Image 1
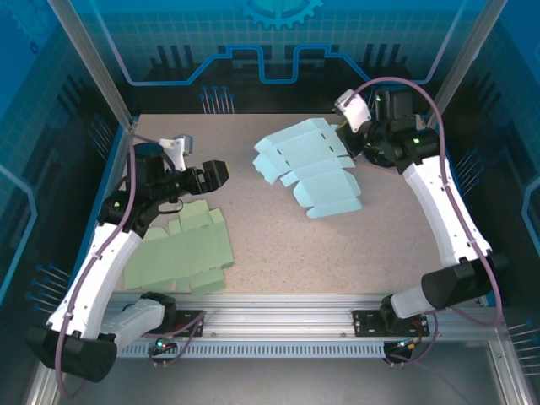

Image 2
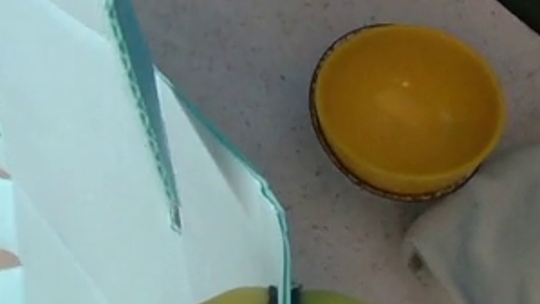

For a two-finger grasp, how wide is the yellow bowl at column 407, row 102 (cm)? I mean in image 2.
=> 11.6 centimetres.
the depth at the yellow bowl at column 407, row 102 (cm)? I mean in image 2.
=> 45.5 centimetres.
